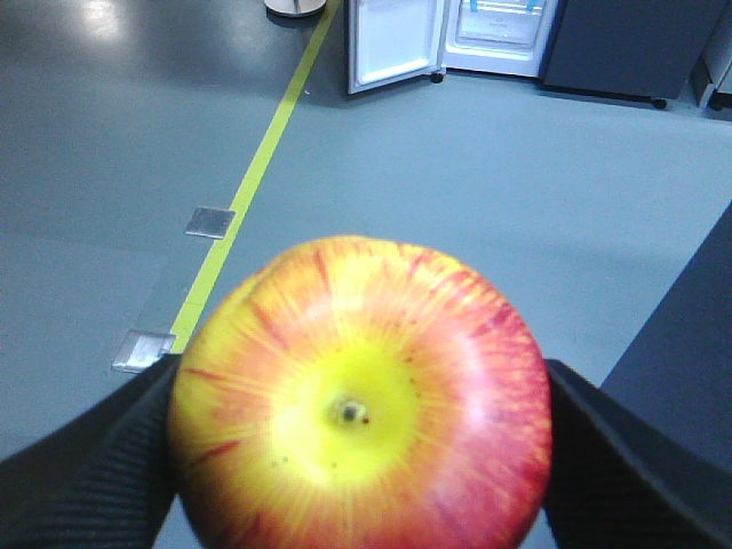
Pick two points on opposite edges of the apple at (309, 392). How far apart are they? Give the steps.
True span ≈ 6.8 cm
Opposite edges: (173, 392), (548, 392)
Span in the image = 548 - 173 = 375 px
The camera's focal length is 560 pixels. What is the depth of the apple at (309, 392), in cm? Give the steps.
Distance from the camera = focal length × true span / span in the image = 560 × 6.8 / 375 = 10.2 cm
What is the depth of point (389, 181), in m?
1.813
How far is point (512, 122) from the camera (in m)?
2.021
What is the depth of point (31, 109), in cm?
204.9
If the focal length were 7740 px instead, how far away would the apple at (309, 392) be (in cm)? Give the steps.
Distance from the camera = focal length × true span / span in the image = 7740 × 6.8 / 375 = 140.4 cm
